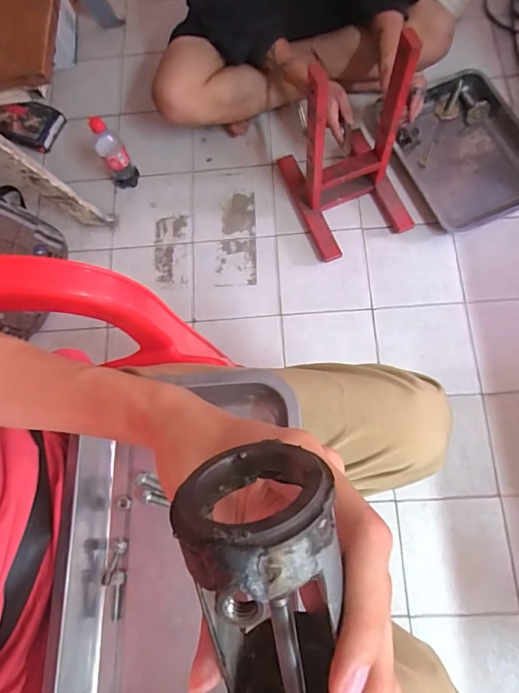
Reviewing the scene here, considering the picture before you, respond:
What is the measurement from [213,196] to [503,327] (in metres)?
0.79

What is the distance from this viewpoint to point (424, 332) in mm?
1018

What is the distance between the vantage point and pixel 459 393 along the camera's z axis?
0.97 m

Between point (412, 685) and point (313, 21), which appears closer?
point (412, 685)

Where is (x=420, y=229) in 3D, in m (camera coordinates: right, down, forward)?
(0.396, -0.288, 1.091)

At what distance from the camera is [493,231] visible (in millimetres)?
1075

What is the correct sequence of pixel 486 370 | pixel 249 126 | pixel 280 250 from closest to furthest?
pixel 486 370 < pixel 280 250 < pixel 249 126

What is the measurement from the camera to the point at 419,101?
973mm

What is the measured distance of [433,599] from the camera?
865mm

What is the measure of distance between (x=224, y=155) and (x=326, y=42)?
0.40 m

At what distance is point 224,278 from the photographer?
1.09m

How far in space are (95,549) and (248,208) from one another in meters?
0.92

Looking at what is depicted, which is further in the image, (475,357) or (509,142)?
(509,142)

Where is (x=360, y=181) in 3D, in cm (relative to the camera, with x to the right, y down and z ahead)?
(24.9, -40.5, 108.7)

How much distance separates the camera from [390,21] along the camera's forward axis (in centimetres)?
100.5

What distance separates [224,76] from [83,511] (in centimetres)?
104.1

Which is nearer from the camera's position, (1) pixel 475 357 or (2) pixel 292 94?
(1) pixel 475 357

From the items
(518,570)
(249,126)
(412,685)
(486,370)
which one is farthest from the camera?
(249,126)

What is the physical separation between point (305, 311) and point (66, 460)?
0.74 meters

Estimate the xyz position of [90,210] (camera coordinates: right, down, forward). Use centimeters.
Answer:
(-42.1, -33.8, 110.8)

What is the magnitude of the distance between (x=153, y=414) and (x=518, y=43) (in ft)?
5.57

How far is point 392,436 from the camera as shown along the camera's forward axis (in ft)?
1.36

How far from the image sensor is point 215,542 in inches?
4.47
